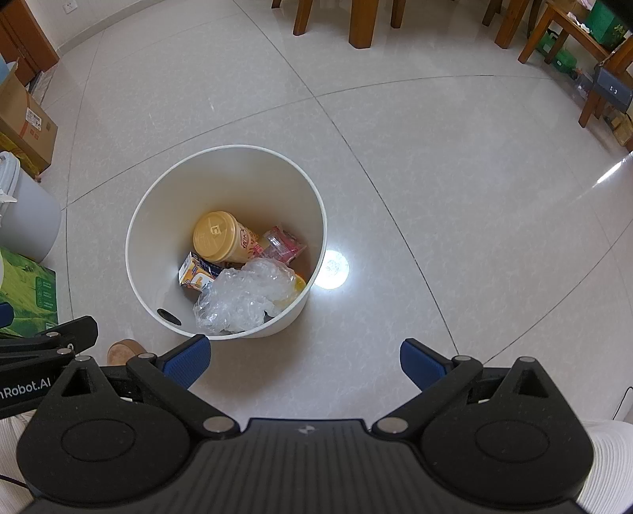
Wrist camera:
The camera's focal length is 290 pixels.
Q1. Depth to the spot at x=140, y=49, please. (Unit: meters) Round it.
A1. Its depth is about 0.78 meters.

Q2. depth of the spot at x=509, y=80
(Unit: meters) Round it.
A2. I'd estimate 0.77 meters.

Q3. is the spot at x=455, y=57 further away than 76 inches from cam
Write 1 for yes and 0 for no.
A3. 0

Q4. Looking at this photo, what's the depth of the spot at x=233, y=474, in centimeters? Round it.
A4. The spot at x=233, y=474 sits about 4 centimeters away.

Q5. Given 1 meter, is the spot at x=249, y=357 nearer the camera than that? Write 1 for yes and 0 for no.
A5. 1

